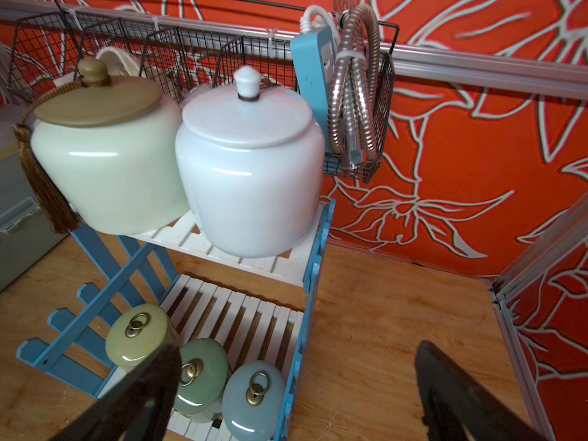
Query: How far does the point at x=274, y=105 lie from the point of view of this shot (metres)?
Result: Roughly 0.183 metres.
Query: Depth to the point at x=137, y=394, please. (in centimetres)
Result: I'd say 7.3 centimetres.
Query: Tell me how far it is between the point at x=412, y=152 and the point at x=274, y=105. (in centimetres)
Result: About 35.3 centimetres, straight-line.
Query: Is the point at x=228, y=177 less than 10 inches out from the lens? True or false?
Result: True.
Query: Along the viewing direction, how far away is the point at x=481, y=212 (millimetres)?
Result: I'd say 485 millimetres.
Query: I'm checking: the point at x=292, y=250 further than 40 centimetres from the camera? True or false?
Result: False.
